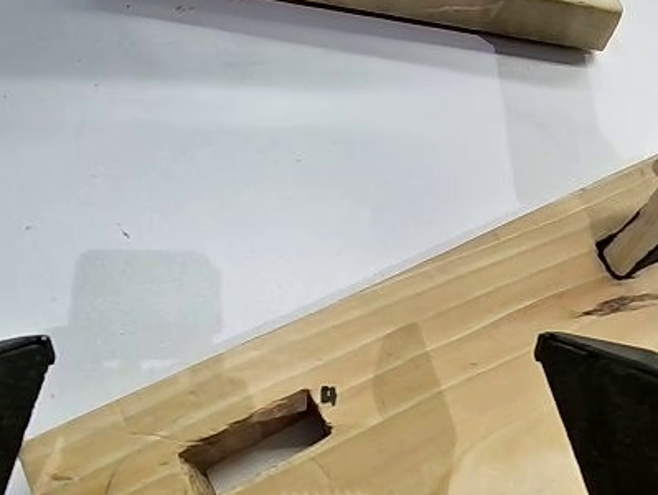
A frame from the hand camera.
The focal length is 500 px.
What's the camera-distance offset of the point at 203,71 beyond the point at 185,375 in cm? Just the number.

7.7

What is the direct line distance between the point at 380,426 and the point at 149,452 in cm? Just the number.

5.9

How far away from the viewer does the point at 149,452 sit in cm? Just the number.

11.4

